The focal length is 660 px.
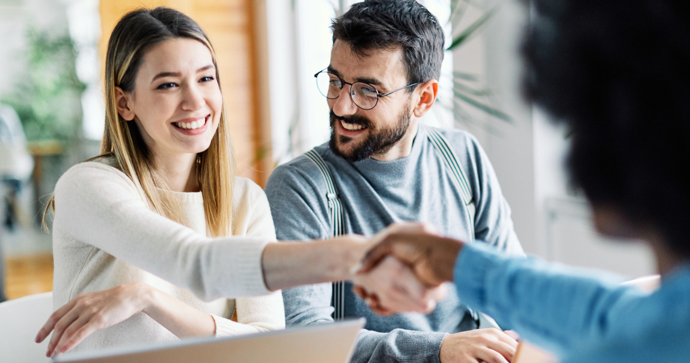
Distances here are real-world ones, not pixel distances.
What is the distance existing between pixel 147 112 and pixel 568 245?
5.37 feet

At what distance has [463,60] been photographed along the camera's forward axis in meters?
2.58

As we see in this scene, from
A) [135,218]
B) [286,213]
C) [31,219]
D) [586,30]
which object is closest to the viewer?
[586,30]

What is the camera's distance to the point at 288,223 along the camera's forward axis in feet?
5.19

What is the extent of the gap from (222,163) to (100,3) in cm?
330

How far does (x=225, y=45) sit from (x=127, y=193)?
3804mm

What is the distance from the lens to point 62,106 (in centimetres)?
455

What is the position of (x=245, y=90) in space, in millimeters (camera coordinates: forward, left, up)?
(4962, 747, 682)

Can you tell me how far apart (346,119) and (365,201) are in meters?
0.23

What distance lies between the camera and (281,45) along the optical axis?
4.77 m

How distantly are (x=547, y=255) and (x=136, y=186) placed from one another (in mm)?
1661

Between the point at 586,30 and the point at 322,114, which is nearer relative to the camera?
the point at 586,30

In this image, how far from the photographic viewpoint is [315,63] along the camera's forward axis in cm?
463

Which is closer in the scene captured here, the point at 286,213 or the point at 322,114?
the point at 286,213

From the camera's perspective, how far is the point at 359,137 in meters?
1.71

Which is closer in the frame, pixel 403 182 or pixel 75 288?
pixel 75 288

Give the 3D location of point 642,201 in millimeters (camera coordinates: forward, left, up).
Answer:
(554, -247, -17)

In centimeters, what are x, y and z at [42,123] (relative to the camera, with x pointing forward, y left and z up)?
(452, 208, 40)

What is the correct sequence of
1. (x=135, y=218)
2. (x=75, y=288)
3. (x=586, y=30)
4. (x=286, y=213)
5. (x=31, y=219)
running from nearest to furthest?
1. (x=586, y=30)
2. (x=135, y=218)
3. (x=75, y=288)
4. (x=286, y=213)
5. (x=31, y=219)

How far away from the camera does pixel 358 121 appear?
68.3 inches

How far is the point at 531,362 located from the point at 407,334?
468mm

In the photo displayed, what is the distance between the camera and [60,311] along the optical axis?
3.53 feet

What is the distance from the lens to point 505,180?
8.16 ft
